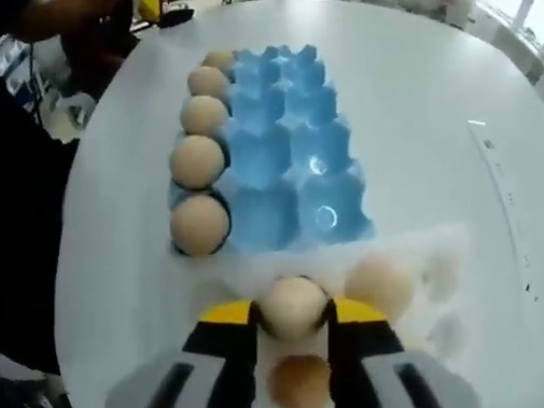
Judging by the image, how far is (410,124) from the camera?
0.682 feet

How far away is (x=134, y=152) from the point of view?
0.219 m

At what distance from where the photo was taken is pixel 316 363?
10.8 centimetres

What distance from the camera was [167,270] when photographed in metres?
0.142

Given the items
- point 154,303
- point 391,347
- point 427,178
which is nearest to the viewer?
point 391,347

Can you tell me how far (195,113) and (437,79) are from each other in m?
0.352

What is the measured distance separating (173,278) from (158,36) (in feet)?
1.716

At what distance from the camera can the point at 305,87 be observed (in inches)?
8.08

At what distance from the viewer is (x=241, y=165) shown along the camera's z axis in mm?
168

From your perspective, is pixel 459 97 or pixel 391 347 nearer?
pixel 391 347

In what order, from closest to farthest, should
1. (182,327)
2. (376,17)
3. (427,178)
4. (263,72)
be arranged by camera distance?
(182,327) < (427,178) < (263,72) < (376,17)

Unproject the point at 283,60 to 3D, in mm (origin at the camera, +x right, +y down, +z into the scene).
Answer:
(10, -154, 209)

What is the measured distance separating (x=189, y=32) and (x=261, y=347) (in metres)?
0.512

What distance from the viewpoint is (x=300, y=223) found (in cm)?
14.9

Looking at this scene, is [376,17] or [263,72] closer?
[263,72]

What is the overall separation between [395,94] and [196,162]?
0.246m

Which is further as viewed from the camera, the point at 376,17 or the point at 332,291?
the point at 376,17

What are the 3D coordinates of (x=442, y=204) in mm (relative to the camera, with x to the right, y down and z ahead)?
(161, 2, 171)

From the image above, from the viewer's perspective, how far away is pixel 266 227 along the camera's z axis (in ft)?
0.505

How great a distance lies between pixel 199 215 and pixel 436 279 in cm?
16.8

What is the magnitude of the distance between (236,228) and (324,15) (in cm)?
45.4

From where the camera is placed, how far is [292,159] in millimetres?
164

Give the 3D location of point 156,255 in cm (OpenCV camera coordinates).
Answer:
(-9.9, 4.4, 17.2)
